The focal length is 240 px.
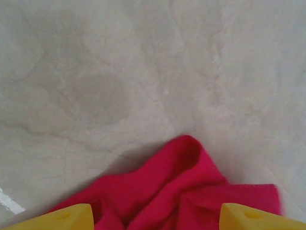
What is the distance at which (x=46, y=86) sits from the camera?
0.125 meters

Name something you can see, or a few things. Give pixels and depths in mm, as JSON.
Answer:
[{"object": "shirt", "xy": [176, 192], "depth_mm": 160}]

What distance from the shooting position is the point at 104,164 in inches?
5.91

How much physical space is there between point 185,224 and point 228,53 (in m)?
0.119

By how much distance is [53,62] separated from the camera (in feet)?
0.404

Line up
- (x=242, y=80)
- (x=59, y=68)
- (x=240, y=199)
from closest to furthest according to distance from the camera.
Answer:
(x=59, y=68) < (x=240, y=199) < (x=242, y=80)

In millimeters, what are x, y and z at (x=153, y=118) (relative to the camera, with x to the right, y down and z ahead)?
(1, 2, 154)

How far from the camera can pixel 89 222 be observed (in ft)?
0.286

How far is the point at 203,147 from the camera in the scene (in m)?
0.175

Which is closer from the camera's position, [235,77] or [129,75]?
[129,75]

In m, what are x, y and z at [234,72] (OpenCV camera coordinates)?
(0.057, -0.030, 0.167)

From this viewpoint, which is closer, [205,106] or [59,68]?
[59,68]

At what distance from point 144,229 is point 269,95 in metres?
0.138

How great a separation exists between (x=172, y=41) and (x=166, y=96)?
3.3 cm

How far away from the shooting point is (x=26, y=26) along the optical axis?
0.114 metres

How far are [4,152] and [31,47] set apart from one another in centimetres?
5.8

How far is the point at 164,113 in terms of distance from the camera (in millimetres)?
155

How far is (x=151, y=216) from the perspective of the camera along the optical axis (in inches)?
6.21
